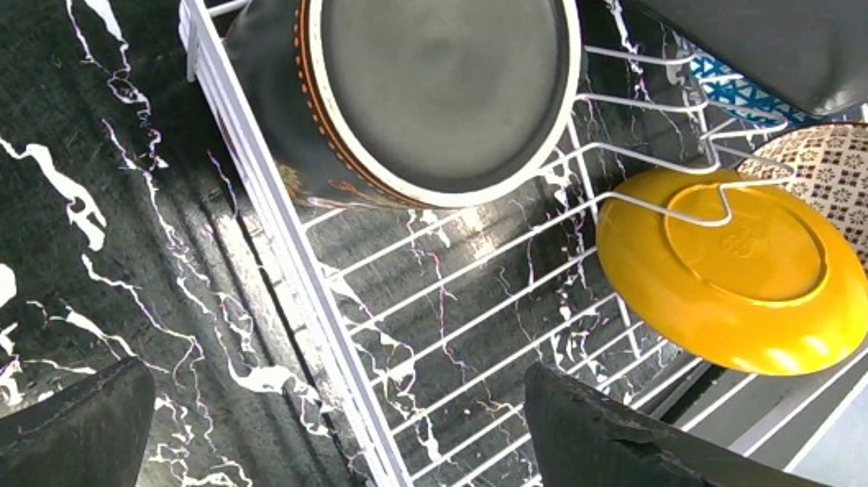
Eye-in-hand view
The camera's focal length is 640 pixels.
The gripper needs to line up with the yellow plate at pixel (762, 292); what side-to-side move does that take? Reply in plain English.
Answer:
Best guess: 21.5 centimeters to the right.
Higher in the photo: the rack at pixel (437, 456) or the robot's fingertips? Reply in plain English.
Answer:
In the photo, the robot's fingertips appear higher than the rack at pixel (437, 456).
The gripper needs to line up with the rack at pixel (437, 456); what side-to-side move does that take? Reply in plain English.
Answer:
Best guess: 5.3 centimeters to the right.
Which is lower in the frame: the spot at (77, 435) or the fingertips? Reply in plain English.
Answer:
The spot at (77, 435) is lower in the frame.
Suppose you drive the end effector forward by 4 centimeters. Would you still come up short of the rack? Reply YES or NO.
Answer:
YES
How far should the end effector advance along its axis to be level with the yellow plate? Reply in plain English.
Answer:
Approximately 13.4 centimeters.
